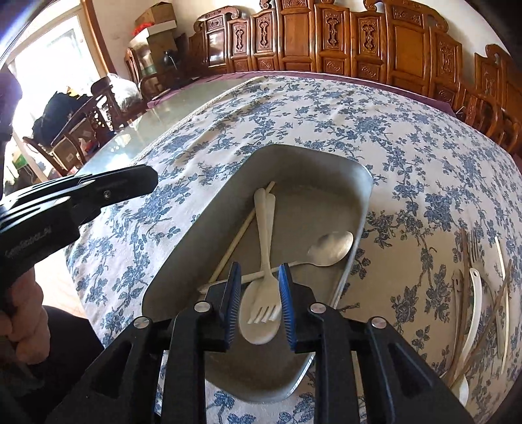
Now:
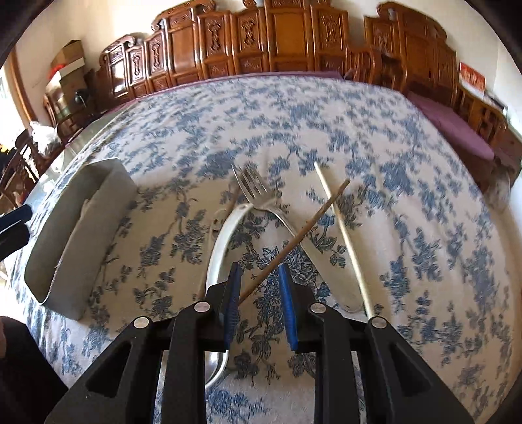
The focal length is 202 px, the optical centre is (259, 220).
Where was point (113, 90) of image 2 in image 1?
[208, 59]
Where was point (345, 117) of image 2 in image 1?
[496, 186]
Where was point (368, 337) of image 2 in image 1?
on the gripper
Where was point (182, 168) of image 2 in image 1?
[406, 200]
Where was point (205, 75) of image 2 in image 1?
[318, 67]
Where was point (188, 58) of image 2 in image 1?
[301, 45]
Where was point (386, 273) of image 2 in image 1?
out of view
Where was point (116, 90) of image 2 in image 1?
[211, 60]
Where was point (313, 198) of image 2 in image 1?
[496, 271]
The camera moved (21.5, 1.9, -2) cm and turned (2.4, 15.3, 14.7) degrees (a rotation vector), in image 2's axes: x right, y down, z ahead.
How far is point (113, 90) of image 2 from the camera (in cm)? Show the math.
In image 1: (208, 59)
Lens distortion: too large to triangulate
Depth ≈ 114.9 cm
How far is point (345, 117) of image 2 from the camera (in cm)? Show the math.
In image 1: (496, 186)
Lens distortion: too large to triangulate
Depth ≈ 30.3 cm
